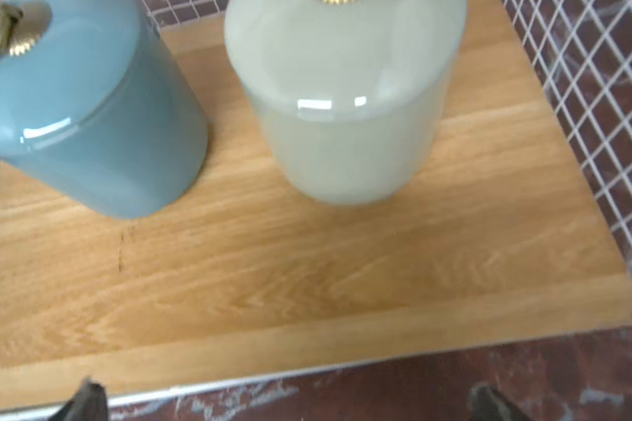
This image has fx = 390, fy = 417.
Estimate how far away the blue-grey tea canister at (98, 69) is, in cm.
13.3
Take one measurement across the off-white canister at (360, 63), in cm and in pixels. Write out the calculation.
Real size ~ 7.1 cm
Opposite edges: (224, 27), (446, 87)
Size in the image = sqrt((446 - 224)**2 + (87 - 27)**2) = 230 px
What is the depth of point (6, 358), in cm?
18.1
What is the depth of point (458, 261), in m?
0.161
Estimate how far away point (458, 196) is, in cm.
17.0
